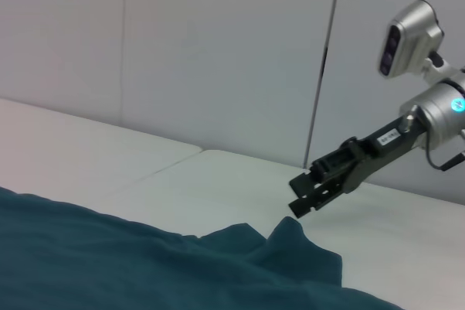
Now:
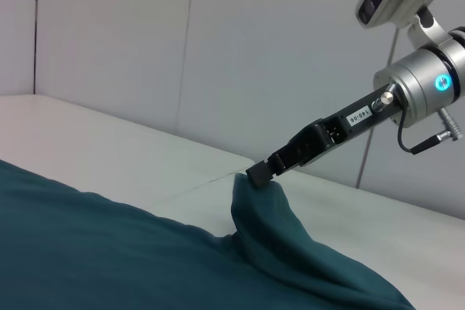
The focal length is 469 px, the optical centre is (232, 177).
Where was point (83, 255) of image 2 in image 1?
[21, 261]
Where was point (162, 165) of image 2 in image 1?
[107, 158]
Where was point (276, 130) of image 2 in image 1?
[223, 115]
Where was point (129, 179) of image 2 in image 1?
[71, 176]
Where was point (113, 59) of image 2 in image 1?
[48, 50]
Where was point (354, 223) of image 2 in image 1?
hidden
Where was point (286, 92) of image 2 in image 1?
[229, 76]
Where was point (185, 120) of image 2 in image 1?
[130, 111]
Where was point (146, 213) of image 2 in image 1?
[89, 211]
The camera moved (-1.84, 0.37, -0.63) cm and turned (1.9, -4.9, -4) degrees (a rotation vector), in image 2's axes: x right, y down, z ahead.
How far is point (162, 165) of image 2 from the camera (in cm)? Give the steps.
Same point in image 1: (107, 158)
Lens distortion: small
Without the rotation = (107, 158) rotated by (-1.9, 4.9, 4) degrees = (150, 167)
Parallax in x = 150 - 162 = -12 px
Pixels from centre = 150 - 232 = -82 px
Depth = (focal length · move right - pixels from centre · move ahead) / parallax = (469 · (-1.84) - (-82) · (-0.63)) / (-12) = (-862.96 - 51.66) / (-12) = -914.62 / (-12) = 76.2 cm
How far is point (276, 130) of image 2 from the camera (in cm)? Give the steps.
Same point in image 1: (223, 115)
Lens distortion: small
Without the rotation = (223, 115) rotated by (-1.9, 4.9, 4) degrees = (267, 132)
Parallax in x = 267 - 276 = -9 px, too small to triangulate
Estimated depth ≈ 87.2 cm
